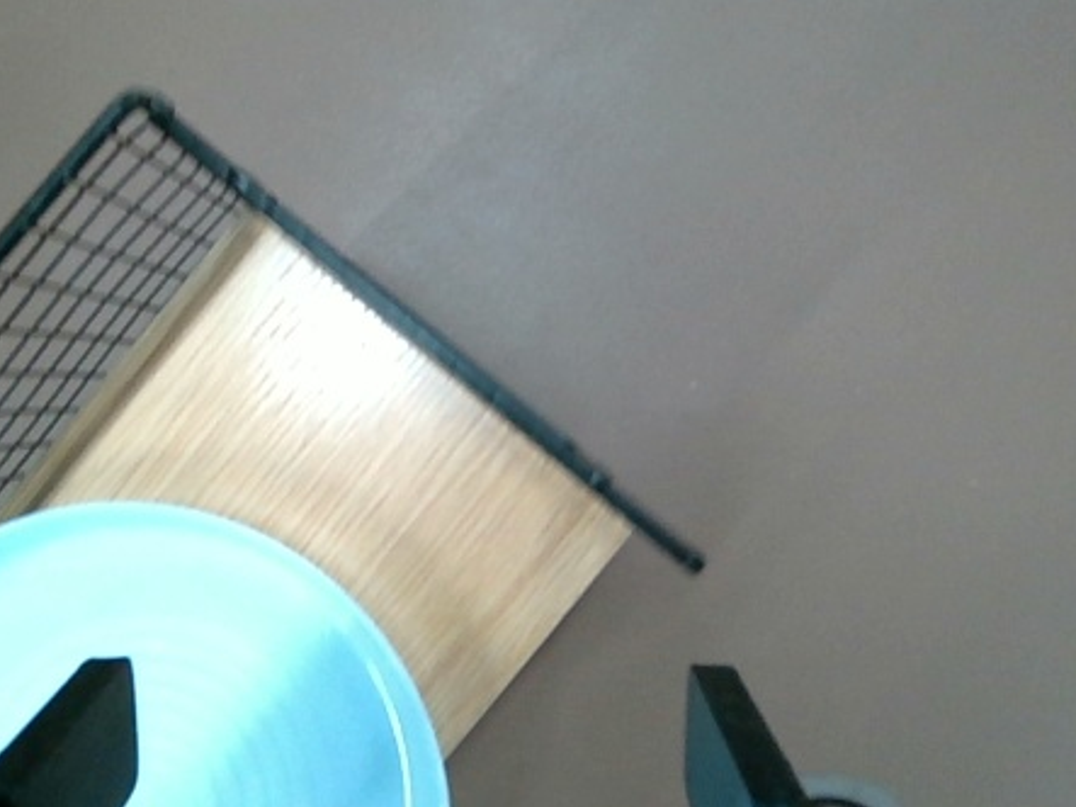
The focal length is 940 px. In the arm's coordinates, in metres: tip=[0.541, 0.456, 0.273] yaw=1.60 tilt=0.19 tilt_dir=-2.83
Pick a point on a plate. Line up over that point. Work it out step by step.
Plate: pixel (290, 803)
Spot straight below the gripper: (465, 571)
Error right in the image ≈ -0.052 m
Error up in the image ≈ -0.068 m
Image right, in the arm's axes = (cos(yaw), sin(yaw)) = (cos(1.60), sin(1.60)) = (-0.029, 1.000)
Image up, in the arm's axes = (-sin(yaw), cos(yaw)) = (-1.000, -0.029)
Move = error right × image right + error up × image up = -0.052 × (-0.029, 1.000) + (-0.068) × (-1.000, -0.029) = (0.070, -0.050) m
Goal = tip + move = (0.541, 0.456) + (0.070, -0.050) = (0.611, 0.406) m
Length of the move = √(0.070² + (-0.050)²) = 0.086 m
Already lined up (within 0.02 m)? 0.086 ≥ 0.02, so no
